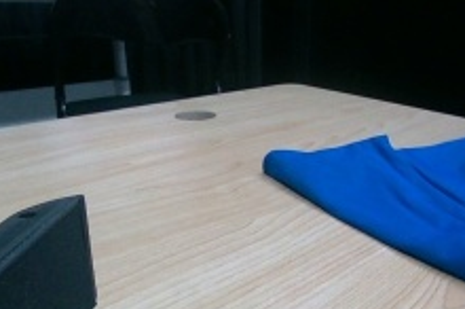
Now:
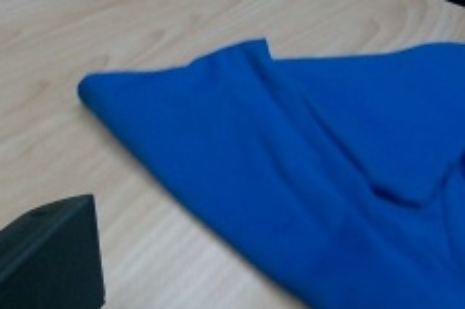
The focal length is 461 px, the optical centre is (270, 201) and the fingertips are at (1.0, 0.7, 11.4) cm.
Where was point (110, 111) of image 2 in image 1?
[287, 168]
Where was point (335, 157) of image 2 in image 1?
[440, 196]
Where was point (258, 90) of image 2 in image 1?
[382, 162]
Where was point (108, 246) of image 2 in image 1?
[290, 230]
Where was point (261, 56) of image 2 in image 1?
[384, 144]
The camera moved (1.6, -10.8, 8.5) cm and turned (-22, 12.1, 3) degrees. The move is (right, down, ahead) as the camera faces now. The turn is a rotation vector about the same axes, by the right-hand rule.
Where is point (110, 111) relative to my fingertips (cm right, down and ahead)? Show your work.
In image 1: (287, 168)
Lens distortion: small
Without the rotation = (287, 168) rotated by (22, -12.1, -3) degrees = (177, -26)
Disparity in y = -26 − 111 = -137 px
Pixels from centre = -26 − 201 = -227 px
Depth = (focal length × move down − pixels from centre × move ahead) ÷ disparity = (461 × (-10.8) − (-227) × 8.5) ÷ (-137) = (-4978.8 − (-1929.5)) ÷ (-137) = -3049.3 ÷ (-137) = 22.3 cm
Right of the camera = (x − centre x) × depth ÷ focal length = (110 − 270) × 22.3 ÷ 461 = -7.7 cm
Down from the camera = (y − centre y) × depth ÷ focal length = (111 − 201) × 22.3 ÷ 461 = -4.4 cm
From the fingertips = (right, down, depth) − fingertips = (-7.7, -4.4, 22.3) − (1.0, 0.7, 11.4) = (-8.7, -5.1, 10.9) cm
Would the fingertips close on that exact spot? no
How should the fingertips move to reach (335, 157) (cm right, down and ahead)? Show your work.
In image 1: (440, 196)
Lens distortion: small
Without the rotation = (440, 196) rotated by (22, -12.1, -3) degrees = (339, 7)
Disparity in y = 7 − 157 = -150 px
Pixels from centre = 7 − 201 = -194 px
Depth = (focal length × move down − pixels from centre × move ahead) ÷ disparity = (461 × (-10.8) − (-194) × 8.5) ÷ (-150) = (-4978.8 − (-1649)) ÷ (-150) = -3329.8 ÷ (-150) = 22.2 cm
Right of the camera = (x − centre x) × depth ÷ focal length = (335 − 270) × 22.2 ÷ 461 = 3.1 cm
Down from the camera = (y − centre y) × depth ÷ focal length = (157 − 201) × 22.2 ÷ 461 = -2.1 cm
From the fingertips = (right, down, depth) − fingertips = (3.1, -2.1, 22.2) − (1.0, 0.7, 11.4) = (2.1, -2.8, 10.8) cm
Would the fingertips close on that exact spot? no
